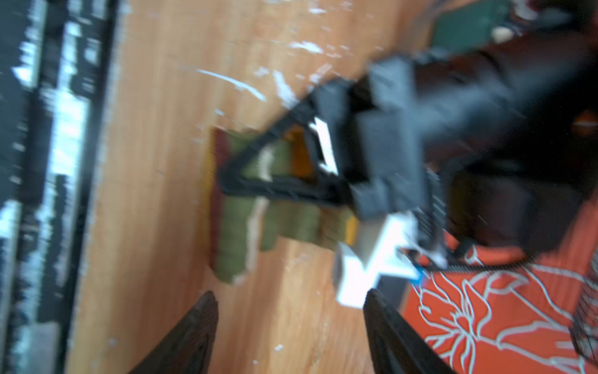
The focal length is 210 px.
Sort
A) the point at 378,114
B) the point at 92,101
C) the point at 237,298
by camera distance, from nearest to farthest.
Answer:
the point at 378,114, the point at 92,101, the point at 237,298

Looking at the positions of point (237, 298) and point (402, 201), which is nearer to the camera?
point (402, 201)

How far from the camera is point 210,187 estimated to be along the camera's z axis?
0.490 ft

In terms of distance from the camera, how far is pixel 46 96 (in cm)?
9.4

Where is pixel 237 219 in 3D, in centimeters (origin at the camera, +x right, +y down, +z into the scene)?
(-3.4, 2.3, 13.3)

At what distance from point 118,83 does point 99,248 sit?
0.08m

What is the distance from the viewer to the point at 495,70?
98 mm

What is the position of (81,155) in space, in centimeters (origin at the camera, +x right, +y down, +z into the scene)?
(-10.6, -1.2, 10.5)

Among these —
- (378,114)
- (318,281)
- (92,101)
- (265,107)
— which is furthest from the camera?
(318,281)

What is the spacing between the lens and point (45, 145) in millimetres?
97

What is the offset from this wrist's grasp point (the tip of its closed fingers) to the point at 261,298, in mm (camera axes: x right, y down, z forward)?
(-29, 59, 113)

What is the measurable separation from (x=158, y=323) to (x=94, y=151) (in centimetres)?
11.5

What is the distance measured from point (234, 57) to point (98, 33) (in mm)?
69

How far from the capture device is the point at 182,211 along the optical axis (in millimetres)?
140

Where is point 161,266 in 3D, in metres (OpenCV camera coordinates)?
(-0.086, 0.053, 0.139)

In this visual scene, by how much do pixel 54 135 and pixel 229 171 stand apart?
0.264 ft

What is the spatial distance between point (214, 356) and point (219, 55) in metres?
0.23

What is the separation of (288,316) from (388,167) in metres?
0.23

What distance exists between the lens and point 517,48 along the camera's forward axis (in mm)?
99

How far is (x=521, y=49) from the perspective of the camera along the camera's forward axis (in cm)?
9.9

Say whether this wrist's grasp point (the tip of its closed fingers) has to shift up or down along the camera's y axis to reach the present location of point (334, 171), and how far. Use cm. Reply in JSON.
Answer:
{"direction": "up", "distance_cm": 5.5}

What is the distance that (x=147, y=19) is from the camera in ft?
0.36

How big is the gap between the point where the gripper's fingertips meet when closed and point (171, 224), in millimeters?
92

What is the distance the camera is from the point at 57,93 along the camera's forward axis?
0.315ft

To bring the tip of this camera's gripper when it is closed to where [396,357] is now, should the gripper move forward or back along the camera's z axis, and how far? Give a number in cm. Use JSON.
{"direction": "back", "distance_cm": 2.5}

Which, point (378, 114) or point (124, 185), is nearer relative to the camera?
point (378, 114)

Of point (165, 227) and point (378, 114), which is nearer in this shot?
point (378, 114)
